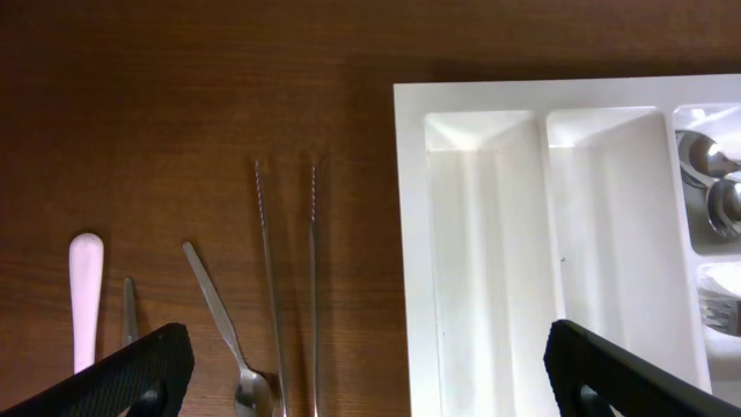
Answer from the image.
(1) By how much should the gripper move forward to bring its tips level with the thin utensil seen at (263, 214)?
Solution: About 173 millimeters, forward only.
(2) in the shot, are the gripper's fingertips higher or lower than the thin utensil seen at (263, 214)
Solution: The gripper's fingertips are lower in the shot.
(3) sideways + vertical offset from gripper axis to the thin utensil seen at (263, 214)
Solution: Shift 78 millimeters left and 51 millimeters down.
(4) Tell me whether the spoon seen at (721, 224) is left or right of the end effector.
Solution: The spoon seen at (721, 224)? right.
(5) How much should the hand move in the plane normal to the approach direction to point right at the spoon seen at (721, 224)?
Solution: Shift 237 millimeters right and 47 millimeters down.
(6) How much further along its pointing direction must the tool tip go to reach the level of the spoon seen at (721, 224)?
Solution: It's 152 millimeters.
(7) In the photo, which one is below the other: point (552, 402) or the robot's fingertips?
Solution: Point (552, 402) appears below the robot's fingertips in the photo.
